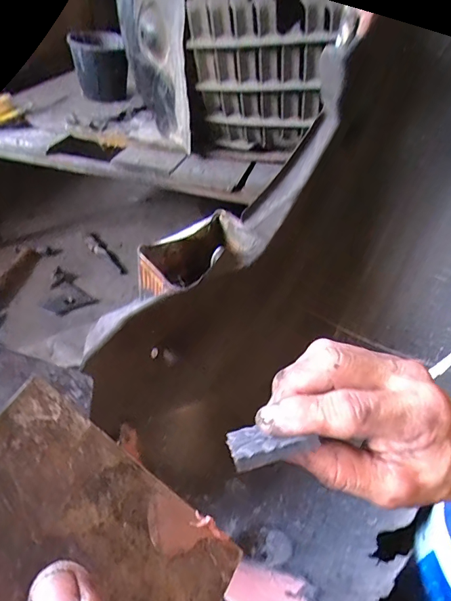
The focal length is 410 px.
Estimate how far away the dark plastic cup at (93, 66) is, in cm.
86.5
